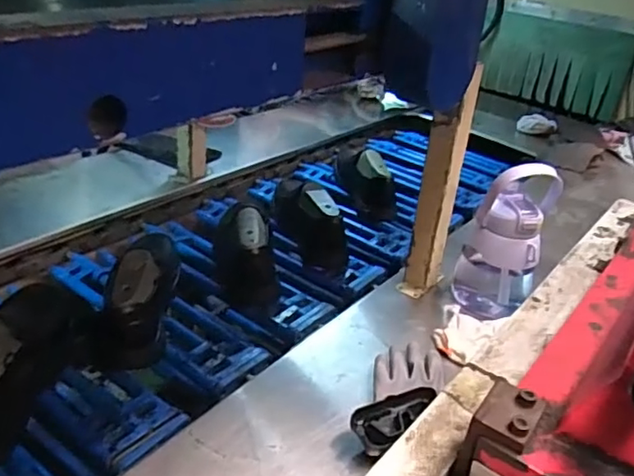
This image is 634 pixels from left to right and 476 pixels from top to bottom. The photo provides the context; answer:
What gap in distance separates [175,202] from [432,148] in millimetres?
551

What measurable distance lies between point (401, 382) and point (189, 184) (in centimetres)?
63.9

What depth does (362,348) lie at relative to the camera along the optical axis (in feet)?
2.405

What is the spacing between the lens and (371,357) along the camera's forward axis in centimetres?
71.4

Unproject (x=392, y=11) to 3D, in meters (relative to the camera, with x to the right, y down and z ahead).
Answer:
(0.075, -0.223, 0.568)

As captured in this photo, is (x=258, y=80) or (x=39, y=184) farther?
(x=39, y=184)

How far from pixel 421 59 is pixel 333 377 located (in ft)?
1.249

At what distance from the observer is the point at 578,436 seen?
1.177 ft

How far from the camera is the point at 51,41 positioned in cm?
34.0

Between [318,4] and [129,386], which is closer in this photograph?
[318,4]

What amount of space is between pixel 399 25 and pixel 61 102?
1.117ft

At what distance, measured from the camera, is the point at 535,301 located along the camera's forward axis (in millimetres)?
599

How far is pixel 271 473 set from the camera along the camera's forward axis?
22.56 inches

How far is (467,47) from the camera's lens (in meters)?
0.621

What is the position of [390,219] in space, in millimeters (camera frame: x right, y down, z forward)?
(142, -35, 1107)

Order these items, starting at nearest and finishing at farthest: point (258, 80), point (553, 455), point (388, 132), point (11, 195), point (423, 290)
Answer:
point (553, 455) < point (258, 80) < point (423, 290) < point (11, 195) < point (388, 132)

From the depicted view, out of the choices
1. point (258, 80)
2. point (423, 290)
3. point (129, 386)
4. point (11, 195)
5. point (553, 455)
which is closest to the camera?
point (553, 455)

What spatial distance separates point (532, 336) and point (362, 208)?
0.611m

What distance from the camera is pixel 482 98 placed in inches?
85.24

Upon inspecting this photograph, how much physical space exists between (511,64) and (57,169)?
1.525 metres

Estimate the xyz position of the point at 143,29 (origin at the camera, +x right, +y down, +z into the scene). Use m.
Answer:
(-0.112, -0.135, 0.383)

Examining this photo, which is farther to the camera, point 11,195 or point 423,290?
point 11,195

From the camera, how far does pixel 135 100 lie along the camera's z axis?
398mm
